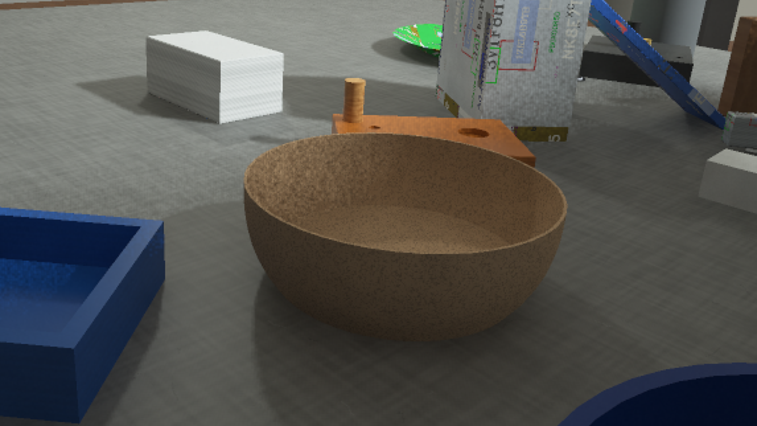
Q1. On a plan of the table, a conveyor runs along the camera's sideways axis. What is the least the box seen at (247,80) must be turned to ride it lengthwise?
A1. About 44°.

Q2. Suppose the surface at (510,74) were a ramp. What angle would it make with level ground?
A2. About 90°.

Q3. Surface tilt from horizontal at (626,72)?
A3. About 90°.

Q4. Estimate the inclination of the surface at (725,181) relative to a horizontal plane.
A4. About 90°.

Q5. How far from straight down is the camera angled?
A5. About 66°.

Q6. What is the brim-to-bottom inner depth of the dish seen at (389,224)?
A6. About 3.4 cm.

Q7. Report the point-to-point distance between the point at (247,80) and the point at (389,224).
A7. About 19.4 cm.

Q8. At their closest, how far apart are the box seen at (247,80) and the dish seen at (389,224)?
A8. About 15.3 cm.

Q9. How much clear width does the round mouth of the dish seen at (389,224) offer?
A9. About 12.4 cm.

